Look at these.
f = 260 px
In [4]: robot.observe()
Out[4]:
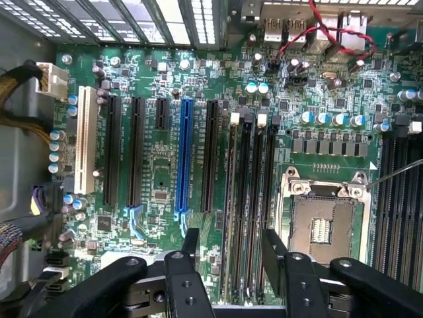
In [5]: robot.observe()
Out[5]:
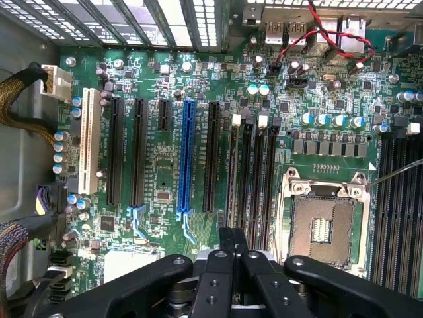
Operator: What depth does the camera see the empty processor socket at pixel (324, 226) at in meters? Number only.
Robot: 0.217
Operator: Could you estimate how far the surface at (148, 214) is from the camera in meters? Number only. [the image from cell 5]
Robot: 0.225
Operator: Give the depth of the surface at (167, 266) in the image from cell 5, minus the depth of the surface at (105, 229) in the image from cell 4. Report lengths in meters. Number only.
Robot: -0.124
